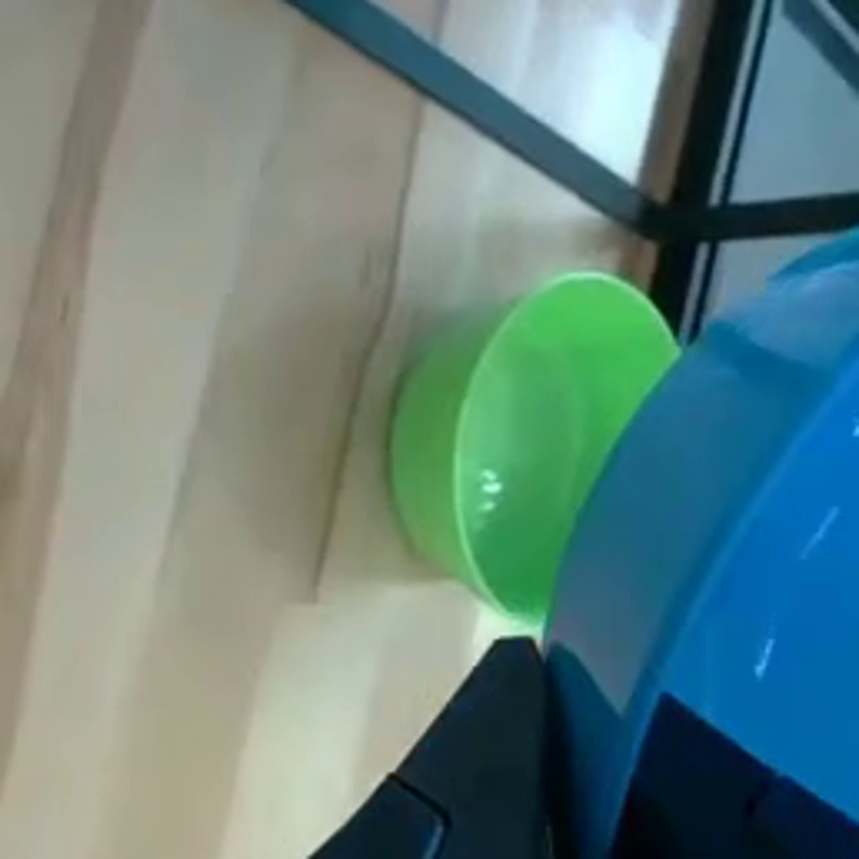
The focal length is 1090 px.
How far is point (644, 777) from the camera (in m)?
0.08
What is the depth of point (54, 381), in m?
0.28
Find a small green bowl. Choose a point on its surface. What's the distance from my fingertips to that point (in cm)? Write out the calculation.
Where the fingertips would meet: pixel (573, 695), depth ≈ 10.9 cm
Small green bowl: pixel (527, 387), depth ≈ 39.4 cm
Ahead = object depth − fingertip depth = 39.4 − 10.9 = 28.5 cm
Right of the fingertips ≈ 1.1 cm
Down from the fingertips ≈ -6.3 cm
Distance = √(ahead² + right² + down²) = √(28.5² + 1.1² + (-6.3)²) = 29.2 cm
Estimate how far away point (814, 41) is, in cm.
46.5
